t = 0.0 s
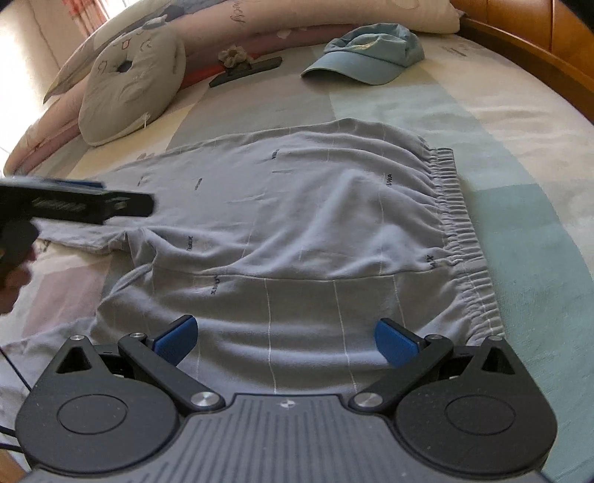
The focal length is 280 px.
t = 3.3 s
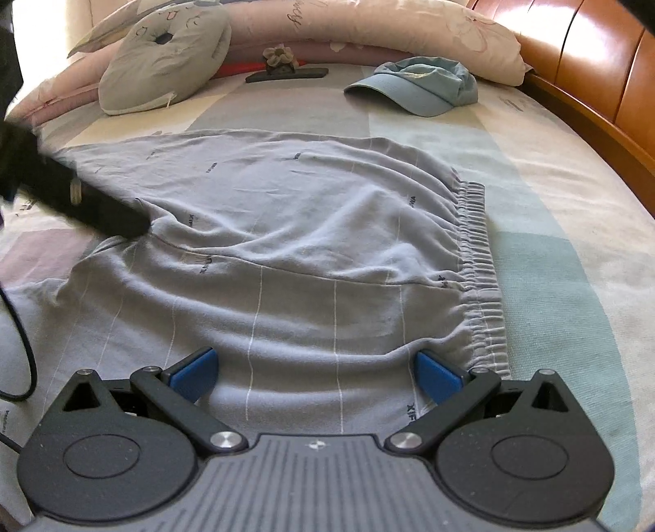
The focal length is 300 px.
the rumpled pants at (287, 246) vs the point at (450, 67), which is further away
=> The point at (450, 67).
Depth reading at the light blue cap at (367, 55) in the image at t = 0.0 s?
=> 34.3 centimetres.
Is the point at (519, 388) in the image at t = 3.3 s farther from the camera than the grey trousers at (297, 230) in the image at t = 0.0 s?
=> No.
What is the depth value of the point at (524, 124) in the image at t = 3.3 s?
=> 38.8 centimetres.
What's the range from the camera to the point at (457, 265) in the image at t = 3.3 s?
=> 17.0 centimetres.
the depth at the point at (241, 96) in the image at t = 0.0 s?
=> 40.5 centimetres.
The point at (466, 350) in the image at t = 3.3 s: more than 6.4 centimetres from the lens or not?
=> Yes.
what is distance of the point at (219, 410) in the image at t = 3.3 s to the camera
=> 12.8 centimetres.
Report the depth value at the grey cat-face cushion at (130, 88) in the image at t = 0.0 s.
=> 44.0 centimetres.
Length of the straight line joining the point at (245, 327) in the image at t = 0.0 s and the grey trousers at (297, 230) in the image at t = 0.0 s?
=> 7.7 centimetres.
